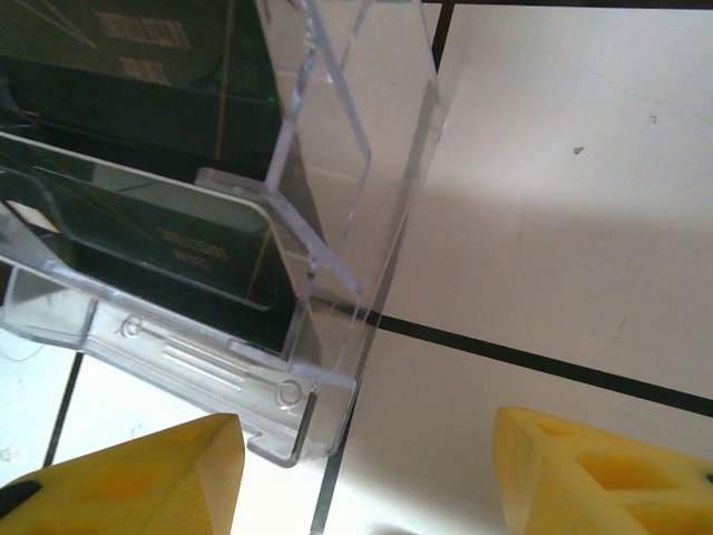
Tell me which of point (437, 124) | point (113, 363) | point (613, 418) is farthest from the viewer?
point (113, 363)

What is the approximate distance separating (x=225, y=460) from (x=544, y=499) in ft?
0.185

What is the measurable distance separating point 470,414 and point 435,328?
0.94 inches

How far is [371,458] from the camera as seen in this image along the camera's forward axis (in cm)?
12.0

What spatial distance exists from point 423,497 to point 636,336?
0.221 ft

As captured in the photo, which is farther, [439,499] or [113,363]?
[113,363]

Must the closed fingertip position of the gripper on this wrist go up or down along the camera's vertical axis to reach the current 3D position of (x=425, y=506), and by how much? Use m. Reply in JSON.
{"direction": "down", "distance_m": 0.027}

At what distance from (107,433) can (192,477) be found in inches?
3.89

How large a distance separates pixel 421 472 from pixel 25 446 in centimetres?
14.1

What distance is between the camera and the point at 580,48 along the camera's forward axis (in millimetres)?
120

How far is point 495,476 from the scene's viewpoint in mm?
111

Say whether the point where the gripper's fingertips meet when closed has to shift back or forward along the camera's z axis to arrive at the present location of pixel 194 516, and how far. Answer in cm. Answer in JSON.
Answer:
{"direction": "back", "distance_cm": 2.3}

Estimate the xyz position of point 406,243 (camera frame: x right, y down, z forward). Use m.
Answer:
(0.014, -0.008, 0.126)

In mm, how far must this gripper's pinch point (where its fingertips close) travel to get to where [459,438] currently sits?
34

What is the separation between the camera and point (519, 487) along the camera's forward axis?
79mm

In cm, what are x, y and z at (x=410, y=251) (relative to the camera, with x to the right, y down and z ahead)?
(1.5, -0.6, 12.5)

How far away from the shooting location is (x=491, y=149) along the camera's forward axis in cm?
12.3

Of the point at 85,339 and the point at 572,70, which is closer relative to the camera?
the point at 572,70

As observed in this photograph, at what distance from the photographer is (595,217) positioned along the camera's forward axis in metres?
0.112

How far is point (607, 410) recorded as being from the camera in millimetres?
106

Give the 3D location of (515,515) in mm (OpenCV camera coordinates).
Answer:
(30, 46, 82)

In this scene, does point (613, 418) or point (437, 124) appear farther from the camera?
point (437, 124)

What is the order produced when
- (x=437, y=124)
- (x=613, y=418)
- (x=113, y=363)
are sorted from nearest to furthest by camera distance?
(x=613, y=418) → (x=437, y=124) → (x=113, y=363)

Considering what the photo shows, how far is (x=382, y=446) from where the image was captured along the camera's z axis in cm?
12.0

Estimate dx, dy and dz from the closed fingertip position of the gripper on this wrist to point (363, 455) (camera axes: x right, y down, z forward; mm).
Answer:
(0, 16, 28)

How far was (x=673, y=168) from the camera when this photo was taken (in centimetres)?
10.9
